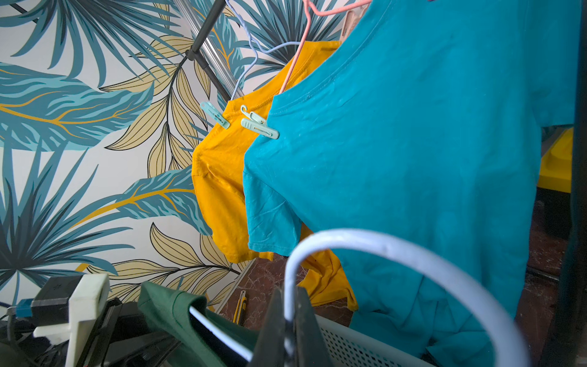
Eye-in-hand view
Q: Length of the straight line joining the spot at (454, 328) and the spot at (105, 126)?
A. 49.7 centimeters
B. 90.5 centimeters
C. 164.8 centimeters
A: B. 90.5 centimeters
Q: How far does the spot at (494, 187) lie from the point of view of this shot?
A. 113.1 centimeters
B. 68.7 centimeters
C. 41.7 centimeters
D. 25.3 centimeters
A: D. 25.3 centimeters
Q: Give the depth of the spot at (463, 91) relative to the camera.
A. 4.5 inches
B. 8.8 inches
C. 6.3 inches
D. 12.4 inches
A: B. 8.8 inches
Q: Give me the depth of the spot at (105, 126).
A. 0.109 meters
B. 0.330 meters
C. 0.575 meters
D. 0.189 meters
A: C. 0.575 meters
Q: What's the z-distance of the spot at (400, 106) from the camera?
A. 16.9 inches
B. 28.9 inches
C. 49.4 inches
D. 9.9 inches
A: D. 9.9 inches
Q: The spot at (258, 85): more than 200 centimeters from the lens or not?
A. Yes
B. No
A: B. No
